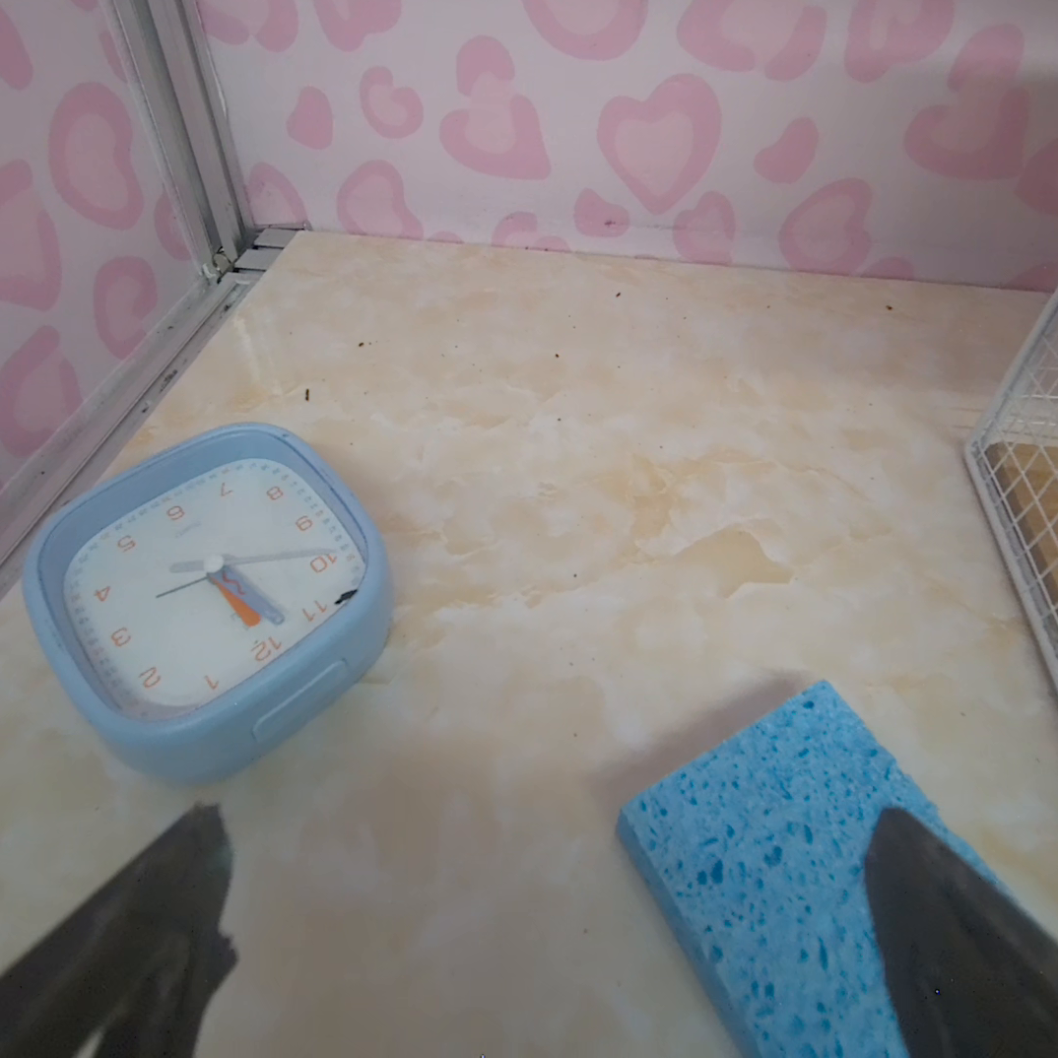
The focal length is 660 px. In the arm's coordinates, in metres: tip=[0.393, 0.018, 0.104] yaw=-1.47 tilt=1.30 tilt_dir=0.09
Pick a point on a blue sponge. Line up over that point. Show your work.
Blue sponge: pixel (775, 859)
Where the gripper would land: (533, 1003)
Offset right in the picture: about 0.061 m
Offset up in the picture: about 0.025 m
Picture right, in the arm's axes = (cos(yaw), sin(yaw)) = (cos(-1.47), sin(-1.47)) = (0.101, -0.995)
Picture up, in the arm's axes = (-sin(yaw), cos(yaw)) = (0.995, 0.101)
Move = offset right * picture right + offset up * picture up = 0.061 * (0.101, -0.995) + 0.025 * (0.995, 0.101) = (0.031, -0.058) m
New position = tip + move = (0.393, 0.018) + (0.031, -0.058) = (0.424, -0.040) m
Length of the move = sqrt(0.031^2 + (-0.058)^2) = 0.066 m
Lined up to begin with (within 0.02 m)? 0.066 >= 0.02, so no
